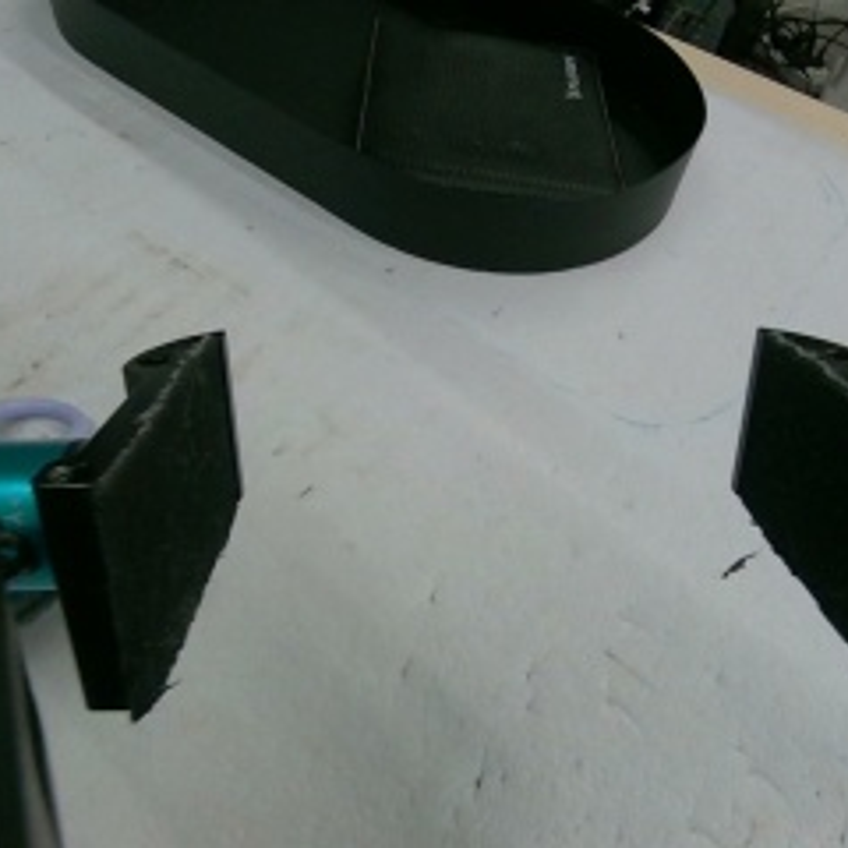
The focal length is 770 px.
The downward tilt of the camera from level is 52 deg.
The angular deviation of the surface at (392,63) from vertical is 88 deg.
